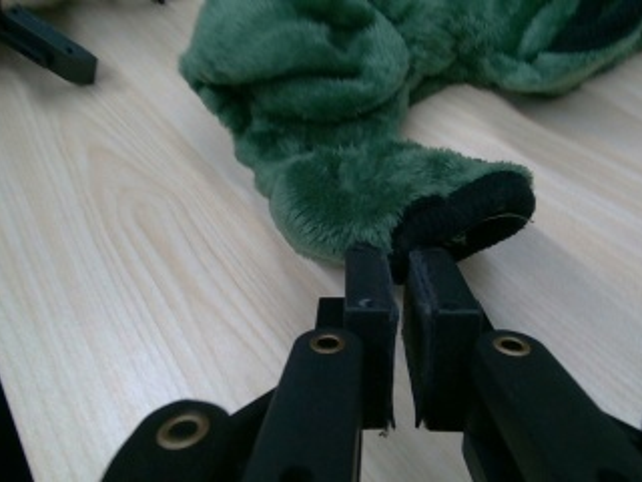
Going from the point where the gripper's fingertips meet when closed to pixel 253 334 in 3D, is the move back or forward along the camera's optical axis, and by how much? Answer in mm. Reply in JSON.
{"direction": "forward", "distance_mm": 41}

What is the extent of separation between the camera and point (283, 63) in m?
0.159

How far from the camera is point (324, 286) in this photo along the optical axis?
0.157 m

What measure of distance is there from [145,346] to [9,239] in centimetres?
9.2

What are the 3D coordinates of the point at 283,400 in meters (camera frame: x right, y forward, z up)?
(-0.005, 0.058, -0.021)

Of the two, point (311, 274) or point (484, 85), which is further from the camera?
point (484, 85)

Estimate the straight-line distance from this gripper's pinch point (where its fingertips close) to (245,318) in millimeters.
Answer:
65

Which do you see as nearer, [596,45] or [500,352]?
[500,352]

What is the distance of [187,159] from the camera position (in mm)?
205

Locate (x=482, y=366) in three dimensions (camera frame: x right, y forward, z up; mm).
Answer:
(24, 64, -19)

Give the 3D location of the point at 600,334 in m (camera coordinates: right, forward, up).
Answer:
(0.088, 0.130, -0.029)

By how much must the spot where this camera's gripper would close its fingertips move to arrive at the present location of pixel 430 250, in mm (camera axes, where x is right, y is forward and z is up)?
(8, -17, 4)

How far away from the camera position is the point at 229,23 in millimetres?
159

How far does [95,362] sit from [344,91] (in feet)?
0.434

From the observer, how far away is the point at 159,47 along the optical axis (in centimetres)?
26.2

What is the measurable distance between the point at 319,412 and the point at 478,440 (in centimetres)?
2.9

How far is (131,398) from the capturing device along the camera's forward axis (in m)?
0.148

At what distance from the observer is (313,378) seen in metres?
0.062

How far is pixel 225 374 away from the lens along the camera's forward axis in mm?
147

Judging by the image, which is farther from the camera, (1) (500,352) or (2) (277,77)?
(2) (277,77)

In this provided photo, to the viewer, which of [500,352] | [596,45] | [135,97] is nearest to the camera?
[500,352]

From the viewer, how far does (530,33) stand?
0.558ft

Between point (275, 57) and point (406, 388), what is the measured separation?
121mm

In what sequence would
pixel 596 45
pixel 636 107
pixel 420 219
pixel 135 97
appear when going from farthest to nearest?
pixel 135 97 → pixel 636 107 → pixel 596 45 → pixel 420 219

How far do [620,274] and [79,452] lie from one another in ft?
0.606

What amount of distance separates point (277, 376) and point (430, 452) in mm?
52

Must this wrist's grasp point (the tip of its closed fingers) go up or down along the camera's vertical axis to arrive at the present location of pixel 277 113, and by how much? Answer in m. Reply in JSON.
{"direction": "up", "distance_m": 0.055}
